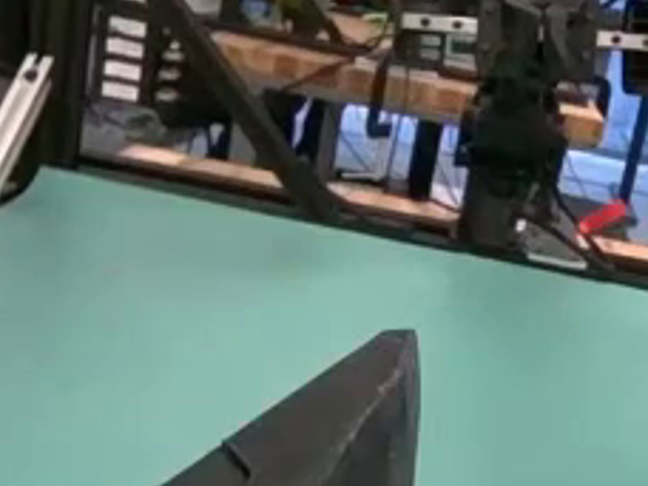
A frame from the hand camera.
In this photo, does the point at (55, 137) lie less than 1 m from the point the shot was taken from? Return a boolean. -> true
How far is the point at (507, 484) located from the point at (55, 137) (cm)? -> 49.7 cm or so.
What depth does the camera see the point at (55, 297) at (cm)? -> It's about 60.7 cm away.
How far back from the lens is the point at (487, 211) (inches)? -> 29.9 in.
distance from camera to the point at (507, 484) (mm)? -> I'd say 462 mm.
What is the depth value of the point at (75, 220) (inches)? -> Roughly 28.9 in.
